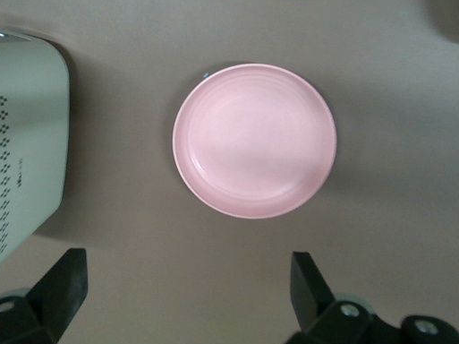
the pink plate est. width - 0.202 m
